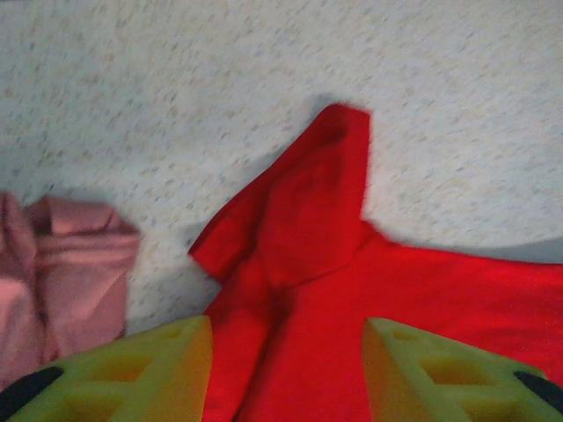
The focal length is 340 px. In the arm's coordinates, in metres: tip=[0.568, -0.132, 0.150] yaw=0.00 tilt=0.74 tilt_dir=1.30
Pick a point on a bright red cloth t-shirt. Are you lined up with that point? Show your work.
Bright red cloth t-shirt: at (305, 270)
Going straight down, the gripper lands at: (243, 314)
Gap right in the picture ≈ 0.035 m
Gap up in the picture ≈ 0.024 m
Picture right, in the arm's axes = (cos(yaw), sin(yaw)) = (cos(0.00), sin(0.00)) = (1.000, 0.000)
Picture up, in the arm's axes = (-sin(yaw), cos(yaw)) = (0.000, 1.000)
Move = gap right × picture right + gap up × picture up = 0.035 × (1.000, 0.000) + 0.024 × (0.000, 1.000) = (0.035, 0.024) m
New position = tip + move = (0.568, -0.132) + (0.035, 0.024) = (0.603, -0.108) m
Length of the move = √(0.035² + 0.024²) = 0.042 m
Lined up (within 0.02 m)? 0.042 ≥ 0.02, so no
